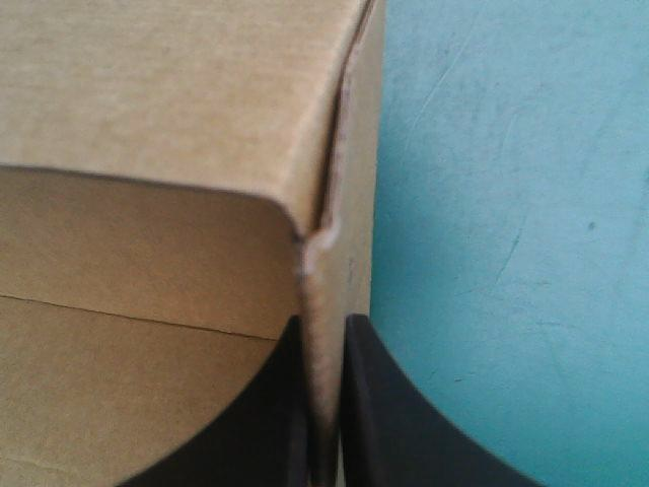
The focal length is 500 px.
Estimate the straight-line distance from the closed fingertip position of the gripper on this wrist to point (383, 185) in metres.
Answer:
0.161

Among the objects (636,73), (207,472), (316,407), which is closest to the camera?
(207,472)

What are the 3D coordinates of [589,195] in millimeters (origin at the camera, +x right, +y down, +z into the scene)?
(135, -12, 256)

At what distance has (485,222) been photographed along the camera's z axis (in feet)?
0.866

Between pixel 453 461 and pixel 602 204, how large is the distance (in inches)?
9.06

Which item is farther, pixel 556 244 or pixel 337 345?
pixel 556 244

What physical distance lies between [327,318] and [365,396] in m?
0.017

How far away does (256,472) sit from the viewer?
0.201 ft

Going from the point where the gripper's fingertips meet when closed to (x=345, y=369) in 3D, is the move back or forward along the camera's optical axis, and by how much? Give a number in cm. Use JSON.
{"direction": "back", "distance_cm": 2.5}

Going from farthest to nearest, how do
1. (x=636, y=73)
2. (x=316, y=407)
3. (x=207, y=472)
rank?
(x=636, y=73), (x=316, y=407), (x=207, y=472)

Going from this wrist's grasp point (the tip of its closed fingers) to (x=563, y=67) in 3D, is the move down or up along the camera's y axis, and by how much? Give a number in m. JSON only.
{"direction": "up", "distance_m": 0.109}

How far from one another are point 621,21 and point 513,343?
17.1 centimetres

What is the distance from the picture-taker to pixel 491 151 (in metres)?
0.262

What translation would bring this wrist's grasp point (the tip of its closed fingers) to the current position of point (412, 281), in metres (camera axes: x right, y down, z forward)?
(0.047, 0.001, 0.149)

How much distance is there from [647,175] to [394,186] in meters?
0.124

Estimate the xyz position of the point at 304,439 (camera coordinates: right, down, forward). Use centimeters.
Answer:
(-0.3, 3.1, 7.1)

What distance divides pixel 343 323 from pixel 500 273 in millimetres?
187

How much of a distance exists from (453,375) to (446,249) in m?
0.068

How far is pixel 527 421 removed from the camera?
265 millimetres

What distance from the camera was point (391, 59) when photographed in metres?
0.269

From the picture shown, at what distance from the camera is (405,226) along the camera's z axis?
0.271m

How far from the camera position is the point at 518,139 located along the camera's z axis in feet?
0.854

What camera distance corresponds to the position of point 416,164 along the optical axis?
0.879ft

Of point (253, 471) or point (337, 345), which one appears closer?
point (253, 471)

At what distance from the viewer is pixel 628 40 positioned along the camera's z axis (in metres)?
0.252

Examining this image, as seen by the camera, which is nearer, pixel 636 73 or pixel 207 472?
pixel 207 472

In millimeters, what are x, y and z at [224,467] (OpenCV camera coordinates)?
(-12, 31, 62)
